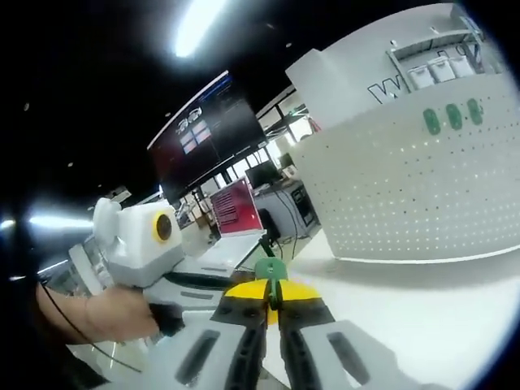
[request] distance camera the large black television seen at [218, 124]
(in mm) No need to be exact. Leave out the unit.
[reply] 590
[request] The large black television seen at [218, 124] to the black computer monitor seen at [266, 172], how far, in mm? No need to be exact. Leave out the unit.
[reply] 2316
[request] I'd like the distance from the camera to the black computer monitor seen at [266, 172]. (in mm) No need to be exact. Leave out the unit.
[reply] 2896
